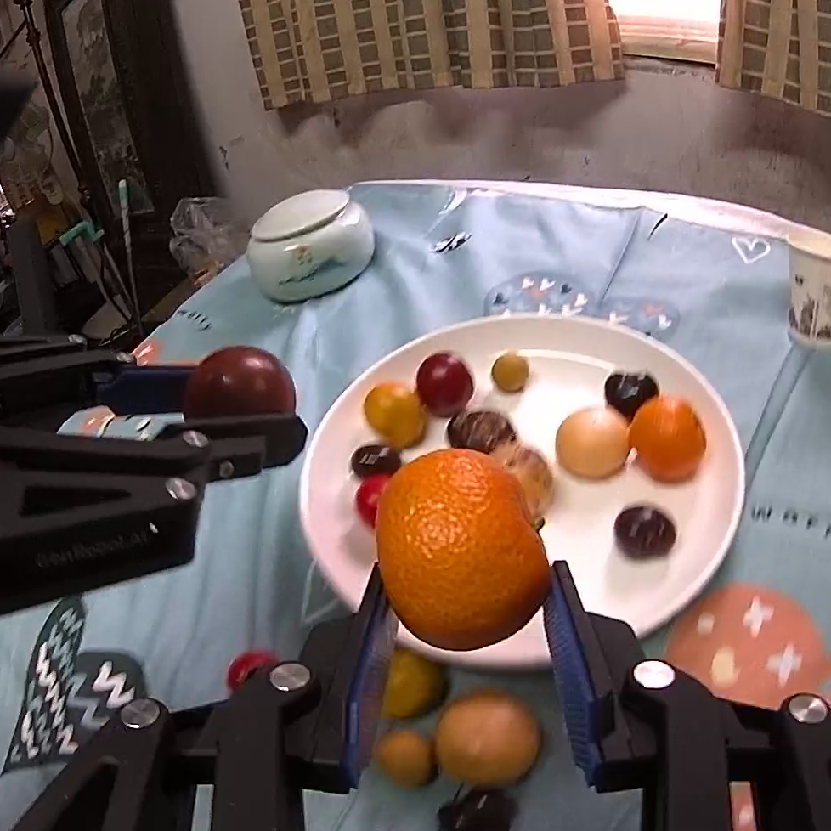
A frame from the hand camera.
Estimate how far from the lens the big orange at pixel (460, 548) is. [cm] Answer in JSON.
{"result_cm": 10.0}
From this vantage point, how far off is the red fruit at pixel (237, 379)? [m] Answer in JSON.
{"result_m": 0.155}
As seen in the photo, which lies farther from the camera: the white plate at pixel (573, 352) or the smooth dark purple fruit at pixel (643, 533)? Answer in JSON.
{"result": "white plate"}
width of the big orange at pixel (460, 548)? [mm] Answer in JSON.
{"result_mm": 33}
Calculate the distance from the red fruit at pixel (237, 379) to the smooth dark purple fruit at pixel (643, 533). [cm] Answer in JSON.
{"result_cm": 19.8}
